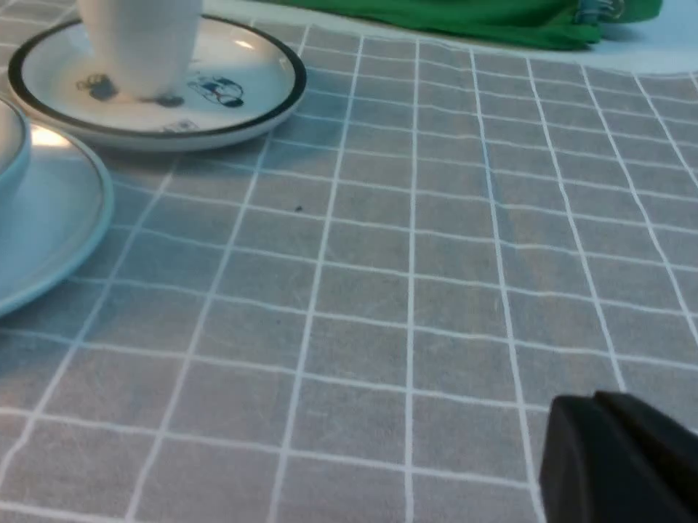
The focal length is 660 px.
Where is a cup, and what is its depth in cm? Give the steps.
Location: (140, 30)
Edge pixels: (93, 50), (194, 50)
Size in the image = 194 − 93 = 101 px
Real size ≈ 6.2 cm
Depth = focal length × real size / size in the image = 660 × 6.2 / 101 = 40.5 cm
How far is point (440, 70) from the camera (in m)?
0.543
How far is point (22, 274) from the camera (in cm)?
29.4
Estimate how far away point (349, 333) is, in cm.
30.8
